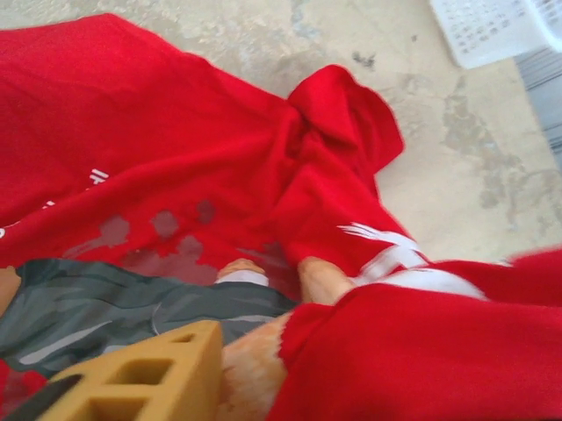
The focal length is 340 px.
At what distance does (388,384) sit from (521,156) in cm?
52.5

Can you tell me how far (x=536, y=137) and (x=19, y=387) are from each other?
2.091 ft

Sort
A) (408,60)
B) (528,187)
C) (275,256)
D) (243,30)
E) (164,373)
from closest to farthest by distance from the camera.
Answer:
(164,373) → (275,256) → (243,30) → (408,60) → (528,187)

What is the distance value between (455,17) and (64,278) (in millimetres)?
476

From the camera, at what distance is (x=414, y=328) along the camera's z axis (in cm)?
7.2

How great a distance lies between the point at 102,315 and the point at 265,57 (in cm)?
23.7

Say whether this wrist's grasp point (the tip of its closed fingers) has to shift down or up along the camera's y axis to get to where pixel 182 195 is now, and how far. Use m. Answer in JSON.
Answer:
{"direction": "up", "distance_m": 0.043}

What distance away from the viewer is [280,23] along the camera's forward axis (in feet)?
1.029

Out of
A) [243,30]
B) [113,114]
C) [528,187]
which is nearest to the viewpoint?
[113,114]

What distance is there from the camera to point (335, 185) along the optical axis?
22.9 centimetres

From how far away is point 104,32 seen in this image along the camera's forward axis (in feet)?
0.715

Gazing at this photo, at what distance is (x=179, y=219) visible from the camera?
0.742 feet

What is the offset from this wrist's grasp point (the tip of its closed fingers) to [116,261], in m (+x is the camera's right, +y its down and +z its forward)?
(-0.097, -0.002, 0.109)

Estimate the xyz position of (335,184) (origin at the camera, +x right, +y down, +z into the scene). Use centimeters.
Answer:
(3.9, -1.6, 22.9)

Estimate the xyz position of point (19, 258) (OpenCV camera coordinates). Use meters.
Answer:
(-0.135, 0.026, 0.178)

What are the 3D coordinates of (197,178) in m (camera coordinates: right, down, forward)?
(-0.055, -0.020, 0.235)

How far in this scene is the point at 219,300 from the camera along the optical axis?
22.3 centimetres

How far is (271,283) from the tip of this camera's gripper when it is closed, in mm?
152

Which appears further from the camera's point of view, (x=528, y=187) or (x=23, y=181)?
(x=528, y=187)

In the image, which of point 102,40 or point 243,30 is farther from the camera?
point 243,30

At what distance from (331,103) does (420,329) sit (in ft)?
0.752

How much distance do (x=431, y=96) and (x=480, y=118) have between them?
92 mm

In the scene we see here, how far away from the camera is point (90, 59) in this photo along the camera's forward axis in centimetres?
20.9

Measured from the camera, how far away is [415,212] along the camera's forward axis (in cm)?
34.7

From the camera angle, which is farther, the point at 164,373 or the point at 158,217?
the point at 158,217

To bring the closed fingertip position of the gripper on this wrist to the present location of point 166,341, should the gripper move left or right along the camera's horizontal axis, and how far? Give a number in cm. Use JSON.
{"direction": "left", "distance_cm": 2.6}

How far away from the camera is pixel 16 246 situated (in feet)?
0.573
